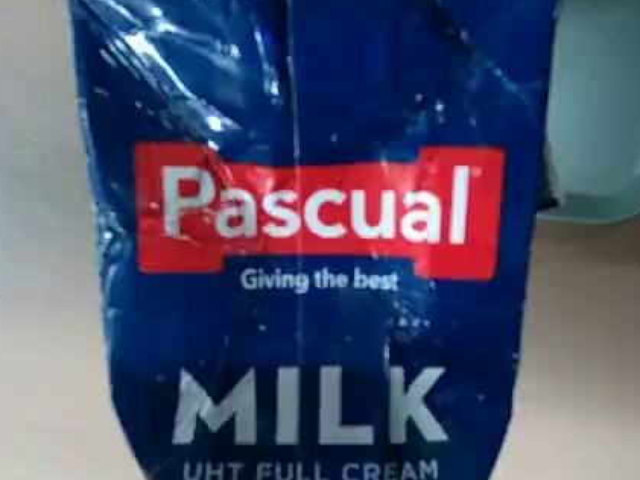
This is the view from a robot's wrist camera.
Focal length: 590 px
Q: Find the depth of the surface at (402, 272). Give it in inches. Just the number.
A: 2.8
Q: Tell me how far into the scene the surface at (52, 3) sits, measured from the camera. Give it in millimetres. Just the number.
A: 284
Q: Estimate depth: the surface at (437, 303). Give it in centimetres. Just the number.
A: 7.1
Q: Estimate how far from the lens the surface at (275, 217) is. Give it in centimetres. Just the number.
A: 7.1
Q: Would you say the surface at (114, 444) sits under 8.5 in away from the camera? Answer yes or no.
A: No.
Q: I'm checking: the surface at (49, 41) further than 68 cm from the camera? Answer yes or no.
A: No.
